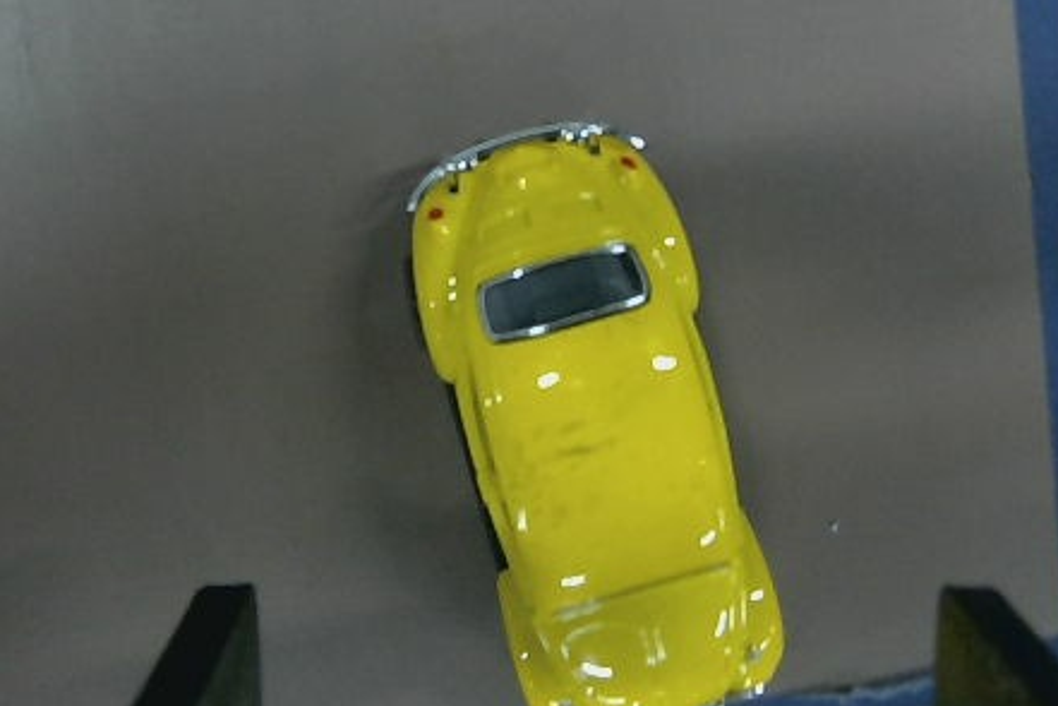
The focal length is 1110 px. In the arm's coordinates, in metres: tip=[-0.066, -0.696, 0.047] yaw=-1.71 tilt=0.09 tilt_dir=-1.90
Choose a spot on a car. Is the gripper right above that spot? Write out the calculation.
Car: at (550, 253)
Going straight down, the gripper lands at: (570, 565)
Error right in the picture ≈ -0.002 m
Error up in the picture ≈ 0.050 m
Picture right, in the arm's axes = (cos(yaw), sin(yaw)) = (cos(-1.71), sin(-1.71)) = (-0.139, -0.990)
Picture up, in the arm's axes = (-sin(yaw), cos(yaw)) = (0.990, -0.139)
Move = error right × picture right + error up × picture up = -0.002 × (-0.139, -0.990) + 0.050 × (0.990, -0.139) = (0.050, -0.005) m
Goal = tip + move = (-0.066, -0.696) + (0.050, -0.005) = (-0.016, -0.701) m
Length of the move = √(0.050² + (-0.005)²) = 0.050 m
Lined up (within 0.02 m)? 0.050 ≥ 0.02, so no
